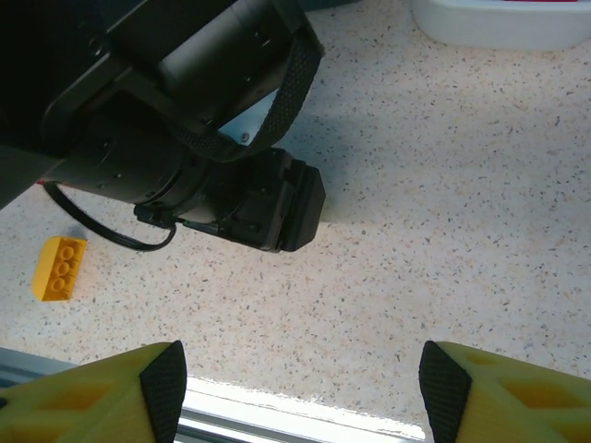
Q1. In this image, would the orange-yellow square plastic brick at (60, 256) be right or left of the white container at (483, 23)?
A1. Left.

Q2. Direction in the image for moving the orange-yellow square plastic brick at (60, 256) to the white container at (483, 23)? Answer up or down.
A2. Up.

